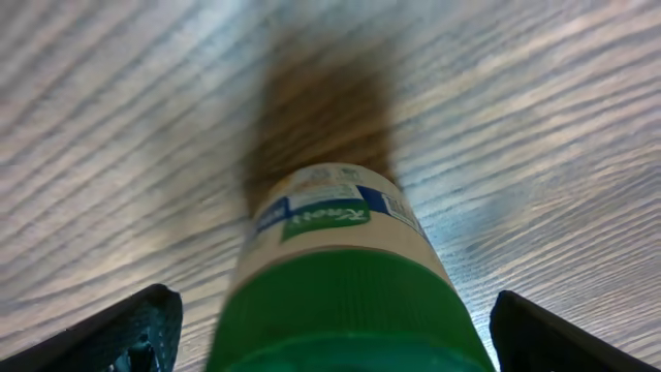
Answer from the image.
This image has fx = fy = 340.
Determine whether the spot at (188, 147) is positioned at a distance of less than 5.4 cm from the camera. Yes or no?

No.

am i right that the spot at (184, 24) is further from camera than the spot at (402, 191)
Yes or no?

No.

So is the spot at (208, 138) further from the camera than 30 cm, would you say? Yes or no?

No.

